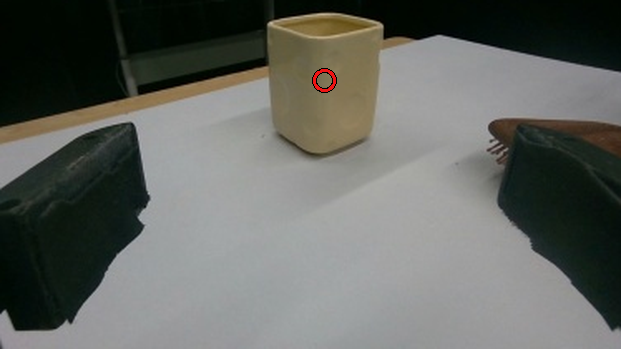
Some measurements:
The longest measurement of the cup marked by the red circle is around 0.139 metres.
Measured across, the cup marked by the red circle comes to 0.098 metres.
